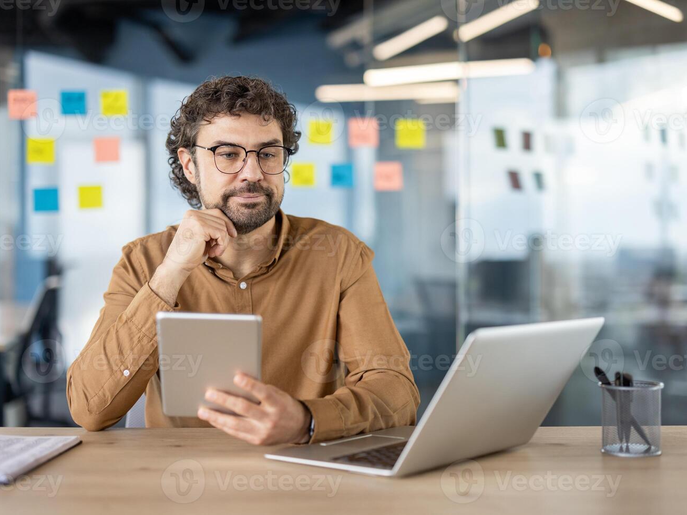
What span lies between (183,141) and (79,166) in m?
1.67

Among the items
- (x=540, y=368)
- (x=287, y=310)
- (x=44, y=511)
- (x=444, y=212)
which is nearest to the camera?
(x=44, y=511)

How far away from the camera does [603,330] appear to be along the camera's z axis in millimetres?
3378

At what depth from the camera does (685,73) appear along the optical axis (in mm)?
3263

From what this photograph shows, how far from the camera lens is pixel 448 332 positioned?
140 inches

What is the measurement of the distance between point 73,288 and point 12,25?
128 centimetres

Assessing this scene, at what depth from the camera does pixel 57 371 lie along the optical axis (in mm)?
3541

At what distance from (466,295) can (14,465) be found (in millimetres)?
2596

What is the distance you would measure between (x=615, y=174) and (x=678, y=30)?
0.69 meters

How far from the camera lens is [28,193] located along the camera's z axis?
3.50 meters

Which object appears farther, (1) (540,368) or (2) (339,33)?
(2) (339,33)

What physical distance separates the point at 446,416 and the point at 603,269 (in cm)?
252

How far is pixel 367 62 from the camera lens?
11.6 feet

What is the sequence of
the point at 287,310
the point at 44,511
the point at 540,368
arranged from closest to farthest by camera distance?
the point at 44,511
the point at 540,368
the point at 287,310

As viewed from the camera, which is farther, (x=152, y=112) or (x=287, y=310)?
(x=152, y=112)

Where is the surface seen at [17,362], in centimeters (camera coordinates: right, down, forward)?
(-155, 50, 352)

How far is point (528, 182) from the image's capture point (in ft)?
11.2

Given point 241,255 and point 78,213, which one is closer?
point 241,255

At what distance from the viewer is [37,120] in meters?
3.49

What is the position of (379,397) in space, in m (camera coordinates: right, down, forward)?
(0.07, 0.29, 1.51)

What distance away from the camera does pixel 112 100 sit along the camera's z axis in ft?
11.5

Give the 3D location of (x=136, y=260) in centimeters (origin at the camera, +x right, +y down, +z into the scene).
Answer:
(-50, 1, 179)

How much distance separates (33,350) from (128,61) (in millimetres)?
1440
